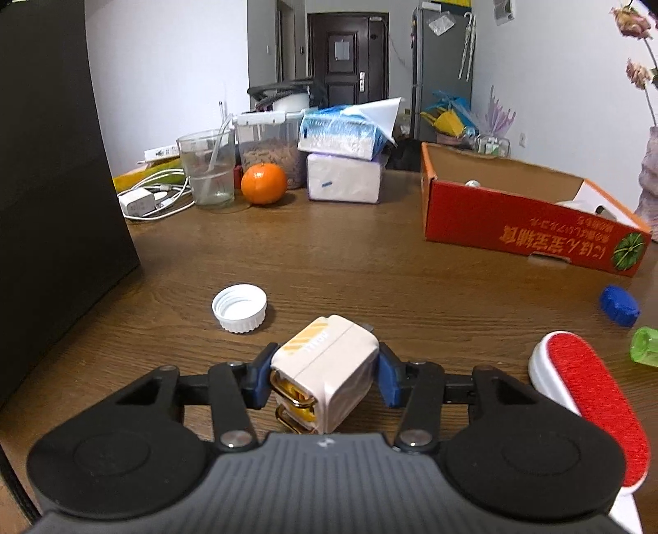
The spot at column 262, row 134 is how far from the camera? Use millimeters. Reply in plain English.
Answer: The spot at column 262, row 134 sits 413mm from the camera.
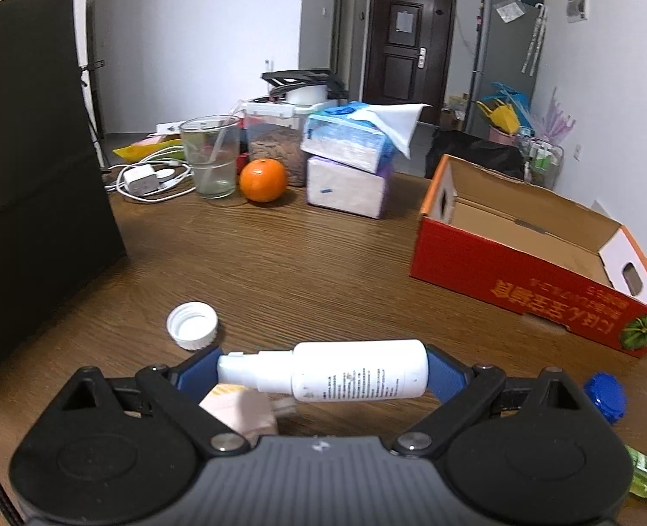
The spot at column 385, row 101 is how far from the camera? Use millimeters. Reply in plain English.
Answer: The spot at column 385, row 101 sits 4117mm from the camera.
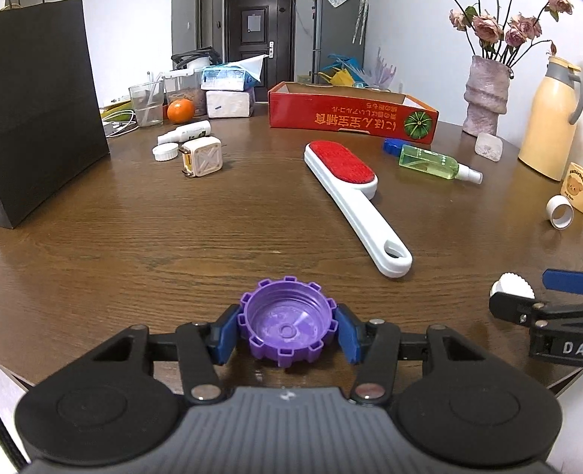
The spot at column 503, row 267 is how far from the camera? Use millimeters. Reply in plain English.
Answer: The spot at column 503, row 267 sits 208mm from the camera.
